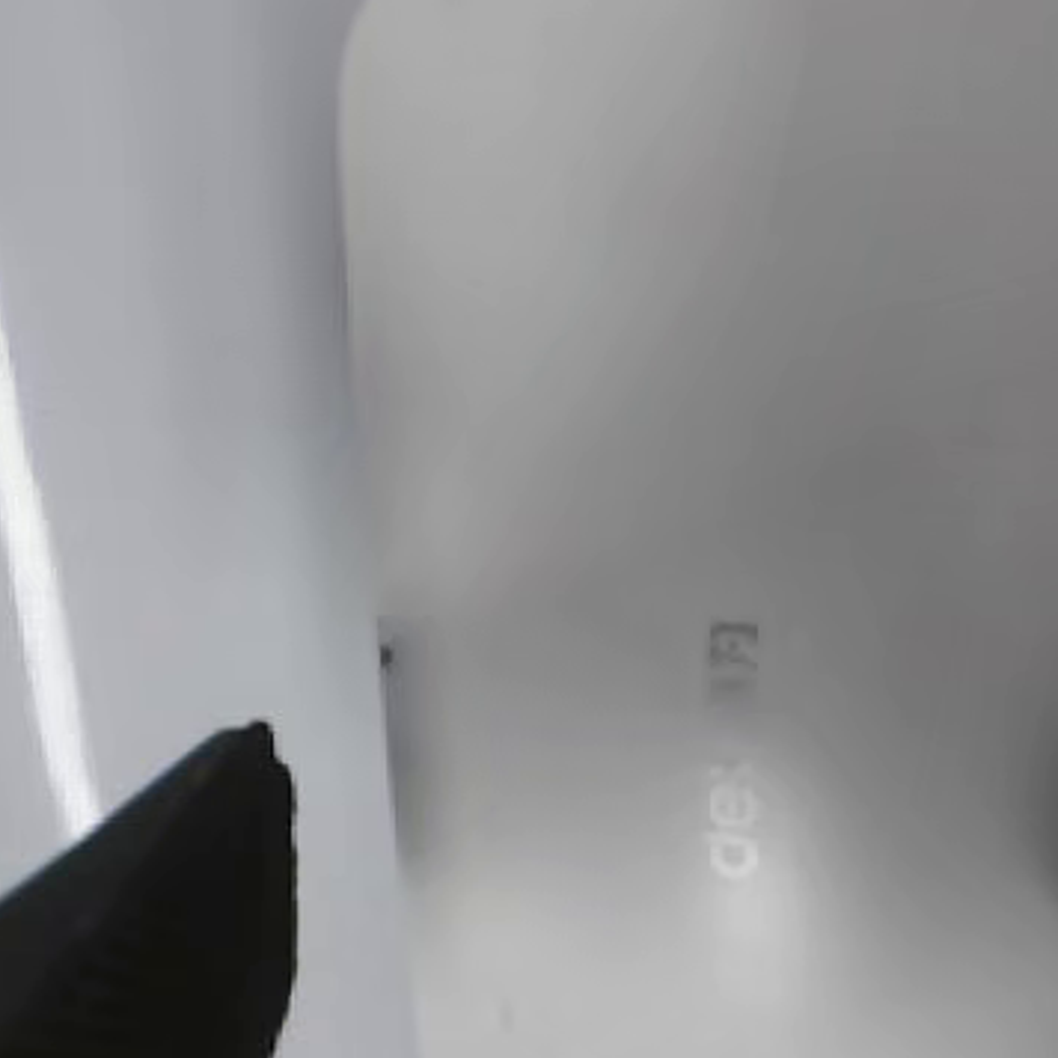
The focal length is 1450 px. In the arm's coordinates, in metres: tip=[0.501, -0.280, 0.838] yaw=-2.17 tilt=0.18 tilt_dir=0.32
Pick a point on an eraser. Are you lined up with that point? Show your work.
Eraser: at (741, 539)
Going straight down, the gripper lands at: (707, 801)
Offset right in the image ≈ 0.002 m
Offset up in the image ≈ 0.023 m
Image right, in the arm's axes = (cos(yaw), sin(yaw)) = (cos(-2.17), sin(-2.17)) = (-0.564, -0.826)
Image up, in the arm's axes = (-sin(yaw), cos(yaw)) = (0.826, -0.564)
Move = offset right × image right + offset up × image up = 0.002 × (-0.564, -0.826) + 0.023 × (0.826, -0.564) = (0.018, -0.015) m
New position = tip + move = (0.501, -0.280) + (0.018, -0.015) = (0.519, -0.295) m
Distance to move = √(0.018² + (-0.015)²) = 0.023 m
Lined up (within 0.02 m)? 0.023 ≥ 0.02, so no
